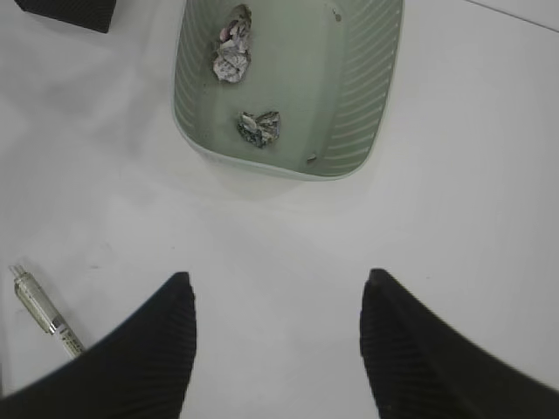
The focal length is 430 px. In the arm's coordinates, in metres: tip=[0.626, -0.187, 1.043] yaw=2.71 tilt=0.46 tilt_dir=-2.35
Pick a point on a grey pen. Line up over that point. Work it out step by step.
Grey pen: at (30, 292)
Going straight down, the gripper lands at: (222, 224)
Gap right in the picture ≈ -0.149 m
Gap up in the picture ≈ -0.050 m
Picture right, in the arm's axes = (cos(yaw), sin(yaw)) = (cos(2.71), sin(2.71)) = (-0.908, 0.418)
Picture up, in the arm's axes = (-sin(yaw), cos(yaw)) = (-0.418, -0.908)
Move = gap right × picture right + gap up × picture up = -0.149 × (-0.908, 0.418) + (-0.050) × (-0.418, -0.908) = (0.156, -0.017) m
Goal = tip + move = (0.626, -0.187) + (0.156, -0.017) = (0.782, -0.204) m
Distance to move = √(0.156² + (-0.017)²) = 0.157 m
Lined up already (within 0.02 m)? 0.157 ≥ 0.02, so no
